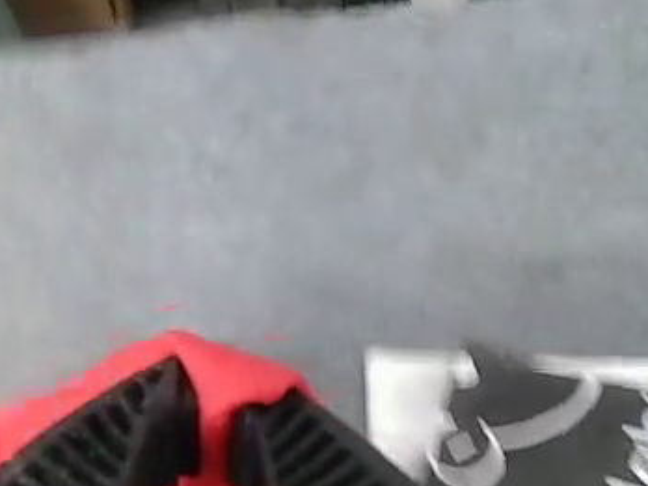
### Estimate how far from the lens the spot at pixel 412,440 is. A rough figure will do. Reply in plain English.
In this image, the depth of the spot at pixel 412,440 is roughly 34 cm.

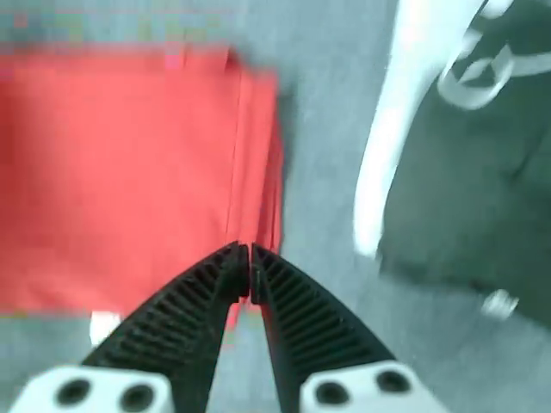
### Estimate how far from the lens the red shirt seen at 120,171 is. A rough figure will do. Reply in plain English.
In this image, the depth of the red shirt seen at 120,171 is roughly 22 cm.

